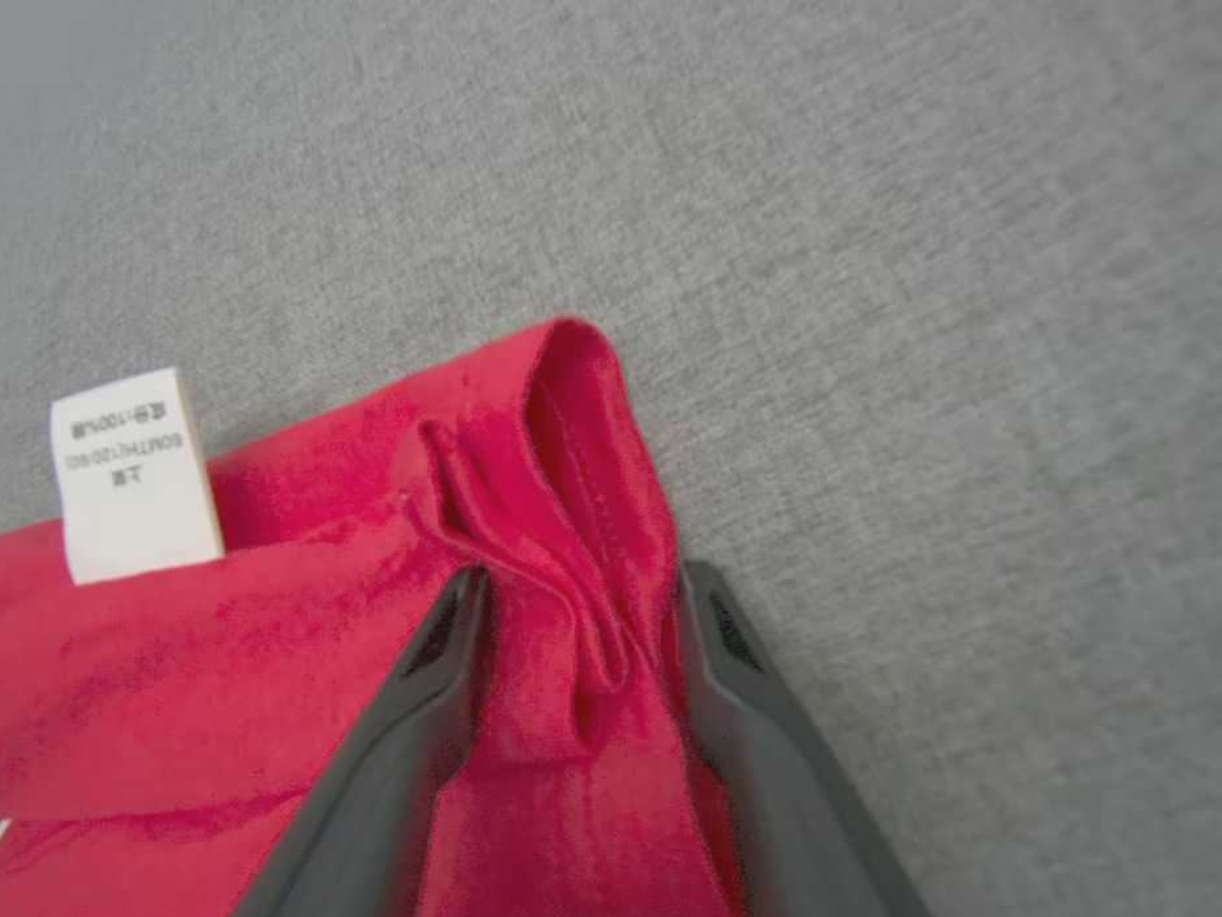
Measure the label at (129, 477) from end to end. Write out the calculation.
True size: about 3.1 cm
Opposite edges: (109, 383), (149, 571)
Size in the image = sqrt((149 - 109)^2 + (571 - 383)^2) = 192 px
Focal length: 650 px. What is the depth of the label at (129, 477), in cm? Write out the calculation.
Depth = focal length * true size / size in the image = 650 * 3.1 / 192 = 10.5 cm
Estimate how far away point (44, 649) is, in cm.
10.8
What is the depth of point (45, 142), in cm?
21.1
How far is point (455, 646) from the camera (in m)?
0.086
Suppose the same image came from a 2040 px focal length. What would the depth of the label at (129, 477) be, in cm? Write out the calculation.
Depth = focal length * true size / size in the image = 2040 * 3.1 / 192 = 32.9 cm
